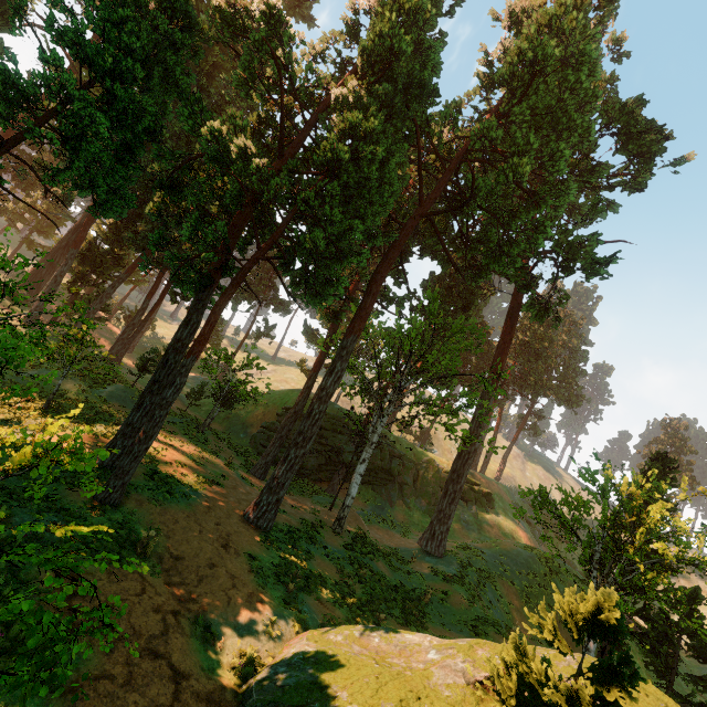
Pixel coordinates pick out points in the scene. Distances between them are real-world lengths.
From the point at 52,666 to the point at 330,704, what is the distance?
655cm

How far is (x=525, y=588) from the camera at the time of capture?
89.9 ft

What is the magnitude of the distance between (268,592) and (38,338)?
1257 centimetres

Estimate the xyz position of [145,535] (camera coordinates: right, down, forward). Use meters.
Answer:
(-6.62, 5.78, 11.24)

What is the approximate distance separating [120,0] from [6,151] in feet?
30.3

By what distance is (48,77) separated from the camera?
13828 mm

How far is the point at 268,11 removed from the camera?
674 inches

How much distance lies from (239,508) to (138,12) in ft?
81.6

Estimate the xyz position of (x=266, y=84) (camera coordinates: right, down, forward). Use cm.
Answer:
(-514, -1596, 2097)

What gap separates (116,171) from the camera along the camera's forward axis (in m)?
17.5

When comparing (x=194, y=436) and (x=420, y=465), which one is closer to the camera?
(x=194, y=436)

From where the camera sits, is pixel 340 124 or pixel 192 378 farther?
pixel 192 378

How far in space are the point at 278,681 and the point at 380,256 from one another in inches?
1233

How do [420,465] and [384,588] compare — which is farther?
[420,465]

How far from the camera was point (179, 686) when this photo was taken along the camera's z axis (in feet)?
25.6

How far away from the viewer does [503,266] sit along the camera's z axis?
846 inches

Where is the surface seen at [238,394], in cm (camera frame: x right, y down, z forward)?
(-936, 336, 2867)

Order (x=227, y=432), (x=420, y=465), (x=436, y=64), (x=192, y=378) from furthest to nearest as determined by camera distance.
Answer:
(x=192, y=378), (x=420, y=465), (x=227, y=432), (x=436, y=64)

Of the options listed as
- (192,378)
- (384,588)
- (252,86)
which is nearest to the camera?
(384,588)

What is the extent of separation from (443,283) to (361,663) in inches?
1307

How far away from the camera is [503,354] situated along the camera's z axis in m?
29.6

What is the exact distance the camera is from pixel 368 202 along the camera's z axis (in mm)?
17516

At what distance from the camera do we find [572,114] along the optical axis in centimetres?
2152
